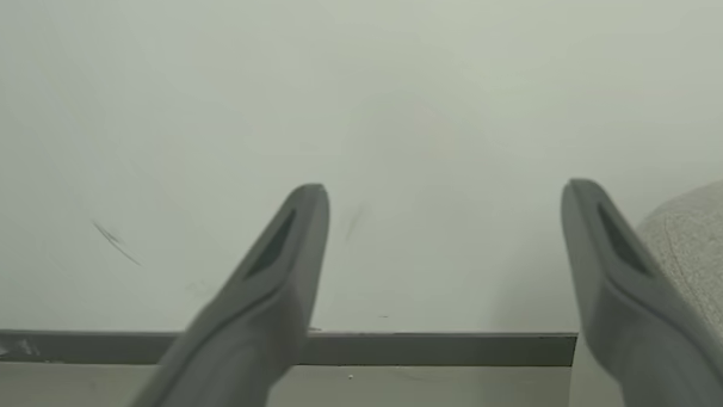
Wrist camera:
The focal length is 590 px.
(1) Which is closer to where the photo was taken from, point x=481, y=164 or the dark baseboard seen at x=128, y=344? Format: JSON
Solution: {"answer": "point x=481, y=164"}
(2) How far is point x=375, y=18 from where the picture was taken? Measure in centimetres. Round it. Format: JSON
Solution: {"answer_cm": 52}
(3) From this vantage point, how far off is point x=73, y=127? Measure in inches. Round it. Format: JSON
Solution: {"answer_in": 24}
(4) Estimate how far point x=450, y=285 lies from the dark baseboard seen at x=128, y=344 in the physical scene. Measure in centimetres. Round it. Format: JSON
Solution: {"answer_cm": 41}
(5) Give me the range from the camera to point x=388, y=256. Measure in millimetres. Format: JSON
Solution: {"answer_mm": 640}
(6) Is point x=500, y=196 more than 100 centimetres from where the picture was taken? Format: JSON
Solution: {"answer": false}
